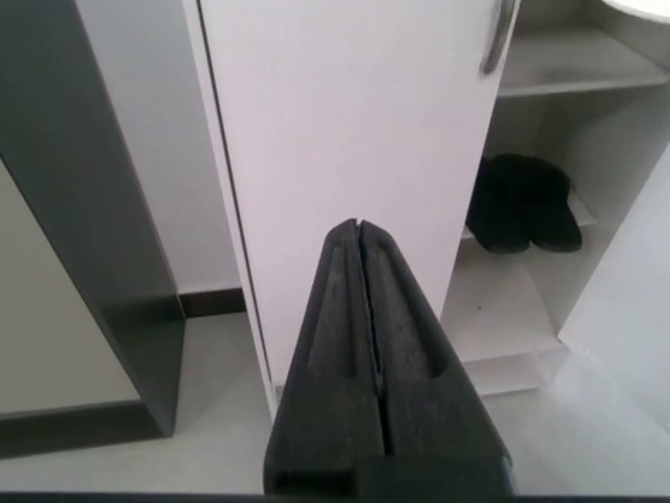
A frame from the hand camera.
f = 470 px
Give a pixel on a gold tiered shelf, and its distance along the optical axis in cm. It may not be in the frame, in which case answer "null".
null

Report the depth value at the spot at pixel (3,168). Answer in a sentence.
The image puts the spot at pixel (3,168) at a depth of 41.5 cm.

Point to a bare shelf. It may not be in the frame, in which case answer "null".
(578,58)

